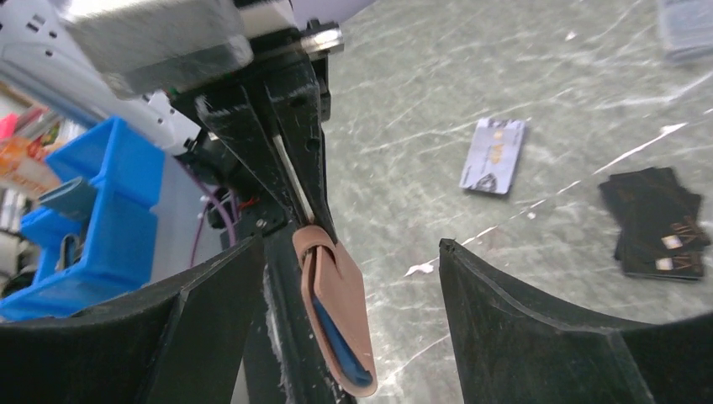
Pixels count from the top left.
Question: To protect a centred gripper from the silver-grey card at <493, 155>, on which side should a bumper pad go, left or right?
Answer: Right.

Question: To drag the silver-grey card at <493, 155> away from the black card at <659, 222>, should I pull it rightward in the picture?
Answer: No.

